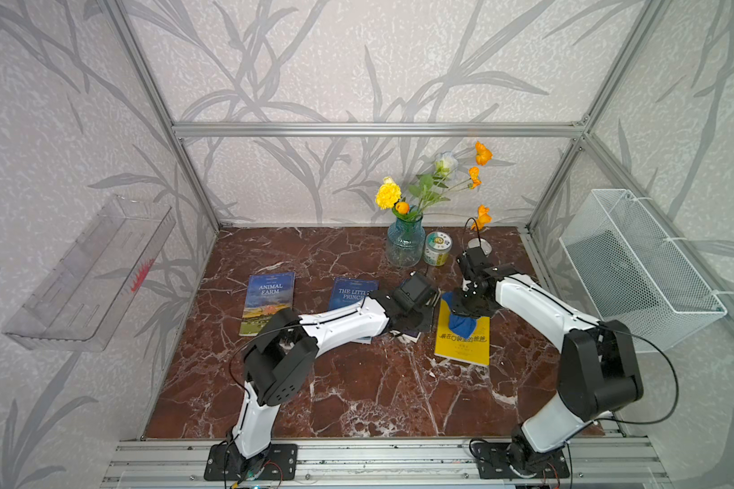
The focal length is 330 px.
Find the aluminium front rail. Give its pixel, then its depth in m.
(310, 462), 0.766 m
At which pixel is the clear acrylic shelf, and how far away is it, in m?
(84, 302), 0.699 m
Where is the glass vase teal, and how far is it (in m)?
(404, 243), 1.030 m
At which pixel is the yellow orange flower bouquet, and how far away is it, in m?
(427, 190), 0.945 m
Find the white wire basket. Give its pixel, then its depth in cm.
(667, 304), 59.5 cm
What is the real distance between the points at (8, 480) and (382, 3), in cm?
114.7
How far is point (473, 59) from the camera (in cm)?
84.7
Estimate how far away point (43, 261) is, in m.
0.60
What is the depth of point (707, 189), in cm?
65.3
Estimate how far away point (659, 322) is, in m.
0.62
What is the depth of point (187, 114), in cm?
94.1
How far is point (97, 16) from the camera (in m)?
0.72
